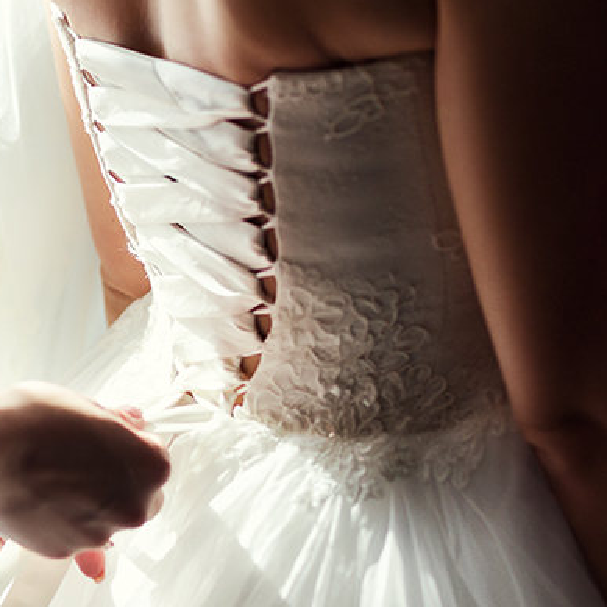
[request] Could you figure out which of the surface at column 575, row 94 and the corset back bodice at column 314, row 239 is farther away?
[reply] The corset back bodice at column 314, row 239
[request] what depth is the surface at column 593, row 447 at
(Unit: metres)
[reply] ~0.614 m
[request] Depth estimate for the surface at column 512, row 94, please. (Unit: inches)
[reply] ~21.9 in
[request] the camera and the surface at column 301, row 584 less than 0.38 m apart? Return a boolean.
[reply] False
